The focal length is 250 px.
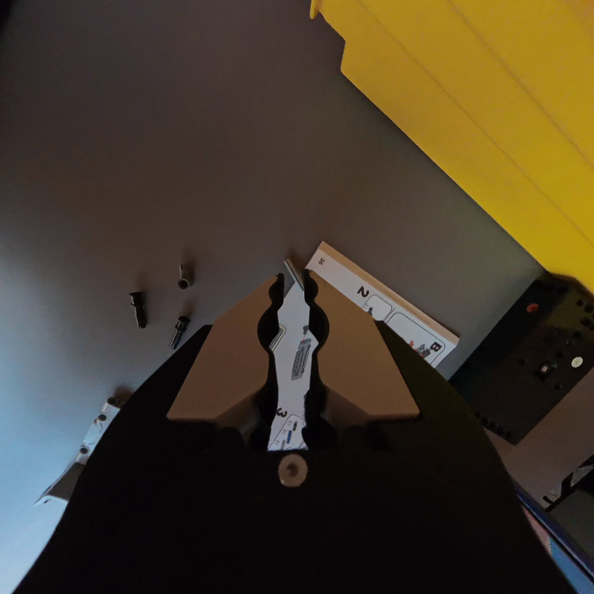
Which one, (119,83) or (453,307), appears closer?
(119,83)

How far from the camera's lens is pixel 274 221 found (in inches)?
6.20

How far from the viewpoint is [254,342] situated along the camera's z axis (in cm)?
8.6

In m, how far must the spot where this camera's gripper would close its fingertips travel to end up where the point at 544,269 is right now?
0.177

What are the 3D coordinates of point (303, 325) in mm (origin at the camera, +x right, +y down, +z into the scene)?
(5, 20, 173)

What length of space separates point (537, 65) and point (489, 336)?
16.5cm

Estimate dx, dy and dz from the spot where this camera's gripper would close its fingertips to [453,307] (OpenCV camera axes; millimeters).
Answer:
(114, 21, 25)

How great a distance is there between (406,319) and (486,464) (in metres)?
0.130

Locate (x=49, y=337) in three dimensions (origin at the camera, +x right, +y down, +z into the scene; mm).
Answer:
(-165, 27, 166)

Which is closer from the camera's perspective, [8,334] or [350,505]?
[350,505]

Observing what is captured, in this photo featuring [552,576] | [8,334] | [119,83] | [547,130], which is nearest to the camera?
[552,576]

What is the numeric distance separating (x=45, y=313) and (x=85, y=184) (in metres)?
0.088

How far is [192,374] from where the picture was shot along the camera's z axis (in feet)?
0.248

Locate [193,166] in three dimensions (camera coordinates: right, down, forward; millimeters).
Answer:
(-61, -77, 147)

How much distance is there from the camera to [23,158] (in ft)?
0.461

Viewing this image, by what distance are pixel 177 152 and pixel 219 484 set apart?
0.164 metres

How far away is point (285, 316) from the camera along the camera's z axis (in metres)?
0.171

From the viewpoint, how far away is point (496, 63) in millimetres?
77

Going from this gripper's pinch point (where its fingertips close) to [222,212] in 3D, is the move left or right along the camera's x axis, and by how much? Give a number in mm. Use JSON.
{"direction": "left", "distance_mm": 45}

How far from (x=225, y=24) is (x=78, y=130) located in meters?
0.099

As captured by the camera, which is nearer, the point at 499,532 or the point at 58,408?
the point at 499,532

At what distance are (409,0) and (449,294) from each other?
152mm

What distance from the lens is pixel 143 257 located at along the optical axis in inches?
6.21

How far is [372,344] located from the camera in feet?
0.282

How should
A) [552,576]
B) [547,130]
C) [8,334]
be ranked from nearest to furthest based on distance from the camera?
[552,576] < [547,130] < [8,334]

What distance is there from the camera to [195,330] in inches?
6.74

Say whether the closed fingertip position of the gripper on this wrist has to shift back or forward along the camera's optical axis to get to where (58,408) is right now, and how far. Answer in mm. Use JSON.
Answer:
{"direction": "forward", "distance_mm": 25}
